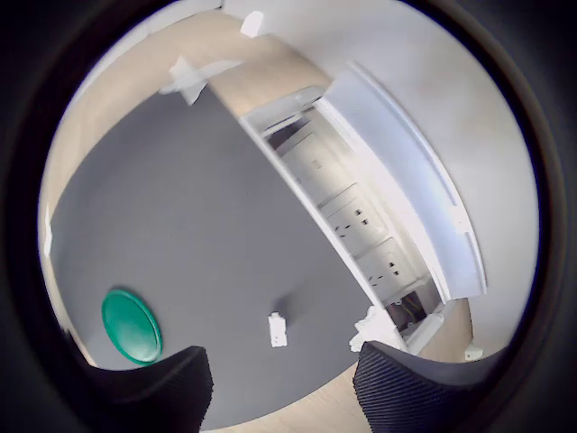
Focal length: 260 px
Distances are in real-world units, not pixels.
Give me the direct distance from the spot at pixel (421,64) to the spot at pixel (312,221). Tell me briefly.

Roughly 19.3 centimeters in a straight line.

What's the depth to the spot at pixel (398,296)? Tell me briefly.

Roughly 32.9 centimeters from the viewpoint.

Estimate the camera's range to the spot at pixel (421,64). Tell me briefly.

Estimated at 13.3 centimeters.

